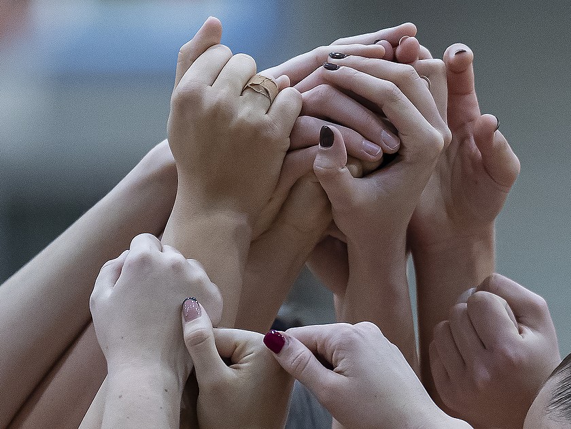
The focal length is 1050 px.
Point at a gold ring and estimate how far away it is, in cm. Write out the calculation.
Location: (263, 86)
Endpoints: (250, 79), (277, 94)
Apparent size = sqrt((277 - 250)**2 + (94 - 79)**2) = 31 px
True size ~ 1.9 cm
Depth = focal length * true size / apparent size = 1050 * 1.9 / 31 = 64.4 cm
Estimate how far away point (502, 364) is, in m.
0.678
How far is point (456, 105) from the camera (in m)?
0.750
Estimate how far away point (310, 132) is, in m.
0.662
